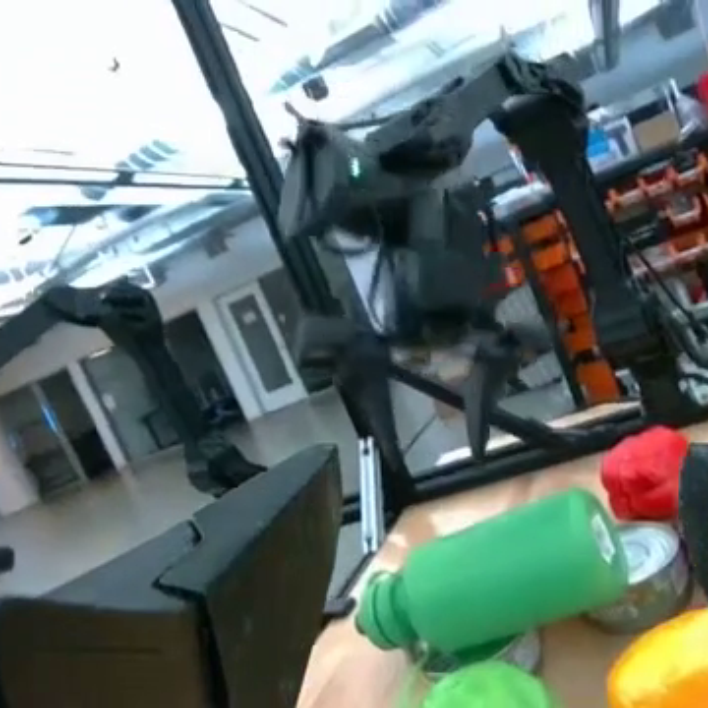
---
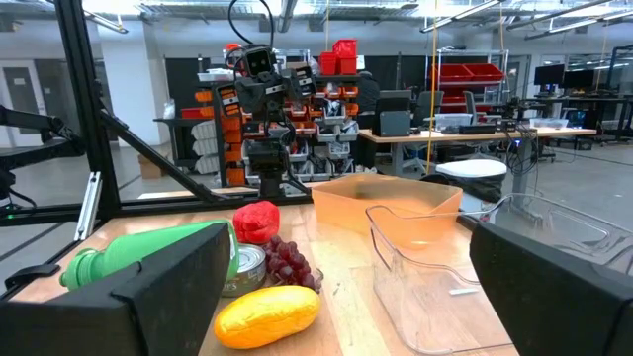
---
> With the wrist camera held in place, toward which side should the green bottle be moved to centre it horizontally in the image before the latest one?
Left.
